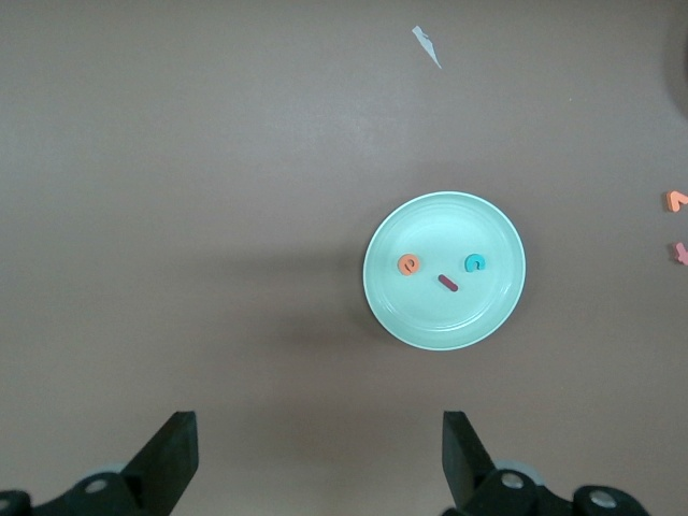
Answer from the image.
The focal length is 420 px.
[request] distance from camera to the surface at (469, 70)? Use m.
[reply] 0.483 metres
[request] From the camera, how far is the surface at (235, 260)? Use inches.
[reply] 20.6 inches
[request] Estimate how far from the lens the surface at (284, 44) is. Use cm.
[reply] 47.5 centimetres
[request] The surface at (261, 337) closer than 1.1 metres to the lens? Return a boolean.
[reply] true
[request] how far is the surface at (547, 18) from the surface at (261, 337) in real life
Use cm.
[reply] 51.2 centimetres
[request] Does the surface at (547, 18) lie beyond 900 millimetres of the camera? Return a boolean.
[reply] false
